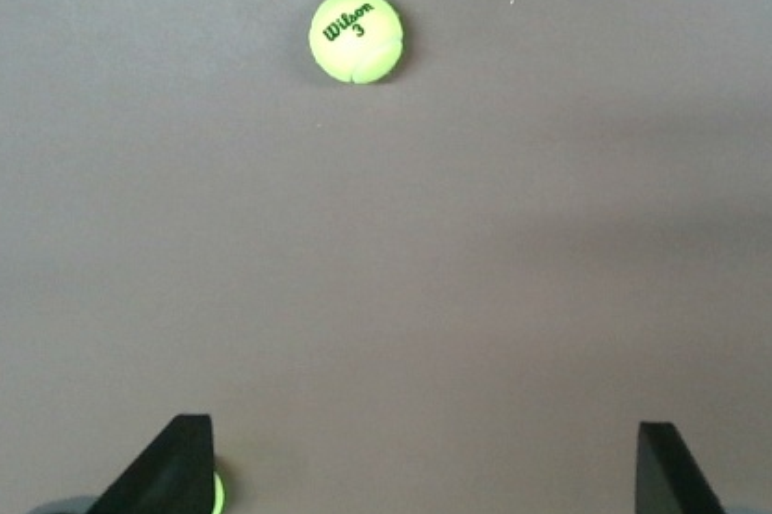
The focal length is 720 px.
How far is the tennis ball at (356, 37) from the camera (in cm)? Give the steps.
Real size ≈ 6.5 cm
Edges: (310, 37), (401, 37)
Size in pixels = 401 − 310 = 91 px
Distance = focal length × real size / size in pixels = 720 × 6.5 / 91 = 51.4 cm
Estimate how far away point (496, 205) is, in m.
0.600
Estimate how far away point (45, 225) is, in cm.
59.7
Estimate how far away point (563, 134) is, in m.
0.590
